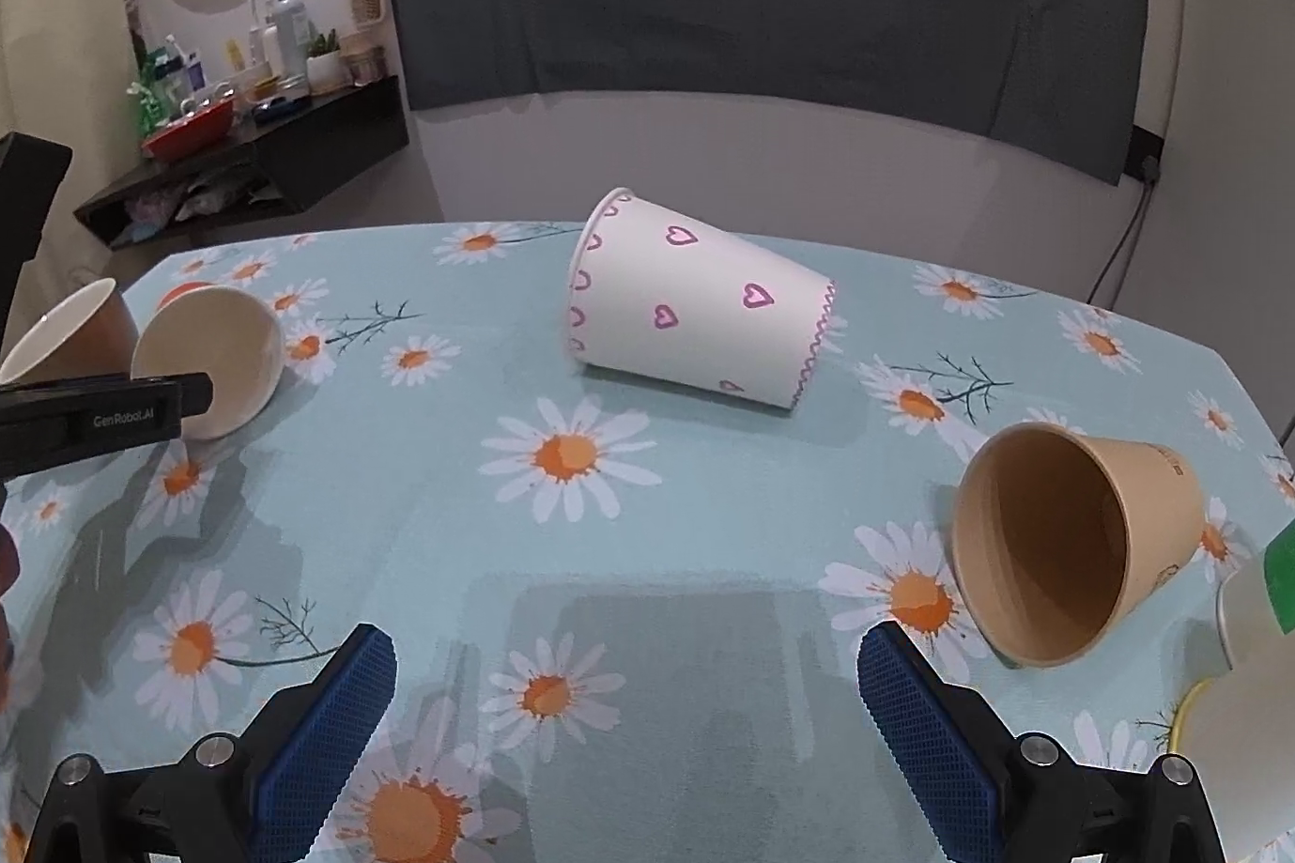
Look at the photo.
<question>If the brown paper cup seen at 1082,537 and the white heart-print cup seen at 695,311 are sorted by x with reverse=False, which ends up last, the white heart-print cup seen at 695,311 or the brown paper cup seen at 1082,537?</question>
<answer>the brown paper cup</answer>
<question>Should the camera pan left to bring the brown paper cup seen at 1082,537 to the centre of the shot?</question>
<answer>no</answer>
